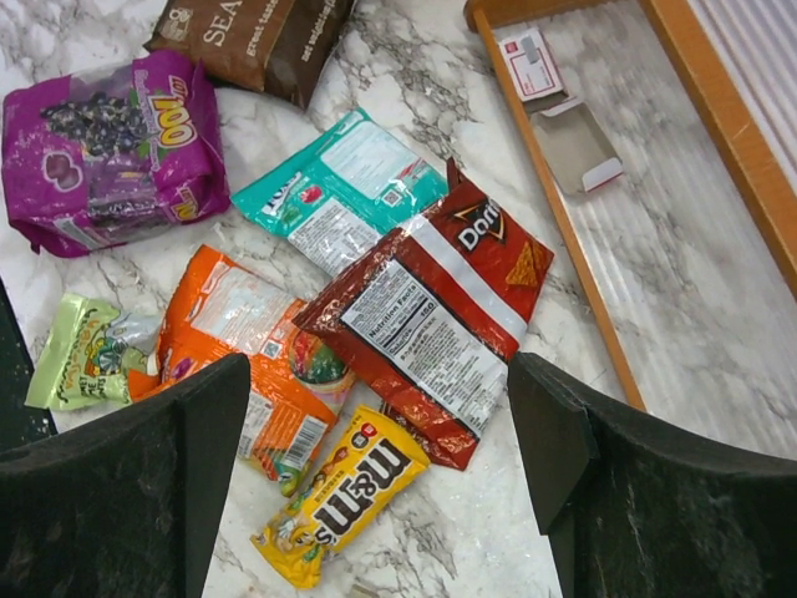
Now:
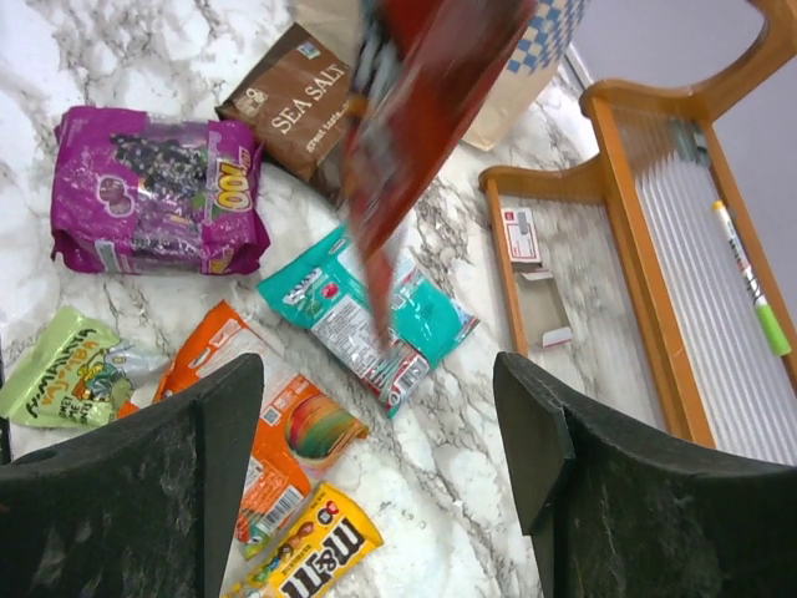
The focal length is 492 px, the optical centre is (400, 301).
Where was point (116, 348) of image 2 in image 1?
[117, 320]
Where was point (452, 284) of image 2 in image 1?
[459, 152]
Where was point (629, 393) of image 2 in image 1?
[721, 220]
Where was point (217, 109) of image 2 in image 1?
[145, 45]
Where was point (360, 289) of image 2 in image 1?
[347, 189]
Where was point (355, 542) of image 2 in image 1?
[397, 464]
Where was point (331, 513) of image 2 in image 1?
[367, 436]
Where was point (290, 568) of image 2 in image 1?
[323, 495]
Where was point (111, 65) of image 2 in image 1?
[50, 44]
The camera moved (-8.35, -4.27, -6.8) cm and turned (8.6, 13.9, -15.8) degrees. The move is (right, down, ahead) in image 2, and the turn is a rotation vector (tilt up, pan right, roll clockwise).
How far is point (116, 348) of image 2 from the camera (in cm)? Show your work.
Match in image 1: (117, 320)
Lens distortion: small
With the camera's turn undone = (117, 320) rotated by (-8.6, -13.9, 15.8) degrees = (-77, 292)
Parallax in x = -77 - 116 = -193 px
Pixels from centre = -77 - 400 = -477 px
Depth = (focal length × move right - pixels from centre × move ahead) / parallax = (492 × (-8.35) - (-477) × (-6.8)) / (-193) = (-4108.2 - 3243.6) / (-193) = -7351.8 / (-193) = 38.1 cm
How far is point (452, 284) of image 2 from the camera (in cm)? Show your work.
Match in image 1: (459, 152)
Lens distortion: small
With the camera's turn undone = (459, 152) rotated by (-8.6, -13.9, 15.8) degrees = (367, 234)
Parallax in x = 367 - 452 = -85 px
Pixels from centre = 367 - 400 = -33 px
Depth = (focal length × move right - pixels from centre × move ahead) / parallax = (492 × (-8.35) - (-33) × (-6.8)) / (-85) = (-4108.2 - 224.4) / (-85) = -4332.6 / (-85) = 51.0 cm
